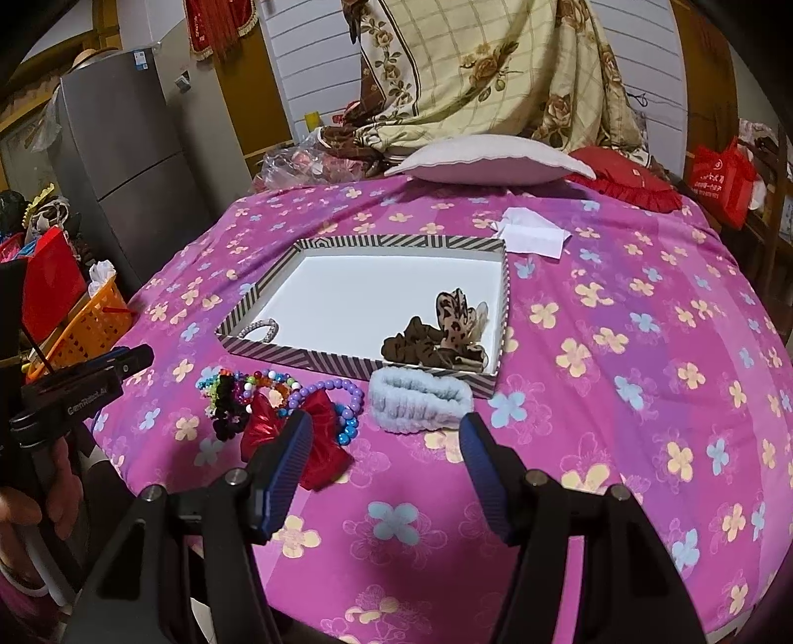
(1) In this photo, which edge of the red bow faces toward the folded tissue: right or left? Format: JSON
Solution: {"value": "right"}
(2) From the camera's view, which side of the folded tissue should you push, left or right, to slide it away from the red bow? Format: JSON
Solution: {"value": "left"}
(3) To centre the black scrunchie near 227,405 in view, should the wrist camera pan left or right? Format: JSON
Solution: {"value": "left"}
